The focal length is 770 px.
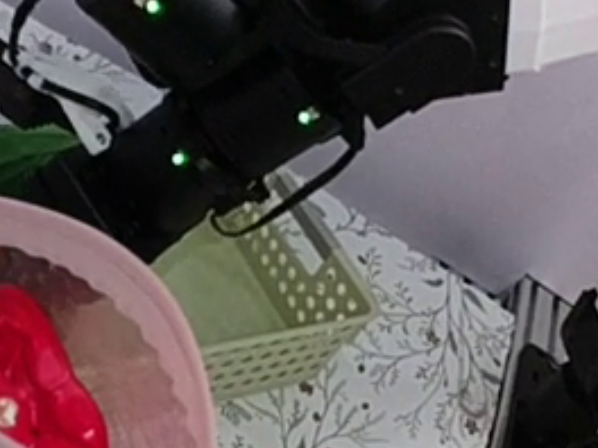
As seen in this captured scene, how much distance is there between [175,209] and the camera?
1.149 ft

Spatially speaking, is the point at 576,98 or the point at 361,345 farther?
the point at 576,98

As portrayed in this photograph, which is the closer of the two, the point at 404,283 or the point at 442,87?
the point at 442,87

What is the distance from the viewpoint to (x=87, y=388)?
7.52 inches

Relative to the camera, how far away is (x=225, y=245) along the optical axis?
2.056ft

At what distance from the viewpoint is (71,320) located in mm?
189

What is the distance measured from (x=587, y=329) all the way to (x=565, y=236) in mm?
245

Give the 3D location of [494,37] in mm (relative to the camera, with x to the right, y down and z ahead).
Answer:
(81, -78, 309)

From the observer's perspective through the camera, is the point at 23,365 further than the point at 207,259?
No

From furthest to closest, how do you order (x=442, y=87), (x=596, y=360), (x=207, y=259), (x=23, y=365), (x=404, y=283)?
(x=404, y=283)
(x=207, y=259)
(x=596, y=360)
(x=442, y=87)
(x=23, y=365)

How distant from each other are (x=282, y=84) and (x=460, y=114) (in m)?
0.467

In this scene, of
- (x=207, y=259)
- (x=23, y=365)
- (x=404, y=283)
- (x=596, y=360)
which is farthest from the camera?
(x=404, y=283)

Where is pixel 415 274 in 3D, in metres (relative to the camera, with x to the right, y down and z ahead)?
(0.110, 0.047, 0.722)

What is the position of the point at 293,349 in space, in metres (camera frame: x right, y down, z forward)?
(-0.003, 0.080, 0.488)

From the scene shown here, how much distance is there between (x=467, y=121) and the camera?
0.752 metres

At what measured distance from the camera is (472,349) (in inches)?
26.57

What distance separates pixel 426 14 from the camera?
0.973 ft

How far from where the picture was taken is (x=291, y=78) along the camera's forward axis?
0.317 meters

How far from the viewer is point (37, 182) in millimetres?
344

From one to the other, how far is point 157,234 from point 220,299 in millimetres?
223

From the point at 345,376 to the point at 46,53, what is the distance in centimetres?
43.7

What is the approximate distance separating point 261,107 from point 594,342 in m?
0.349

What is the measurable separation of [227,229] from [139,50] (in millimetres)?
340
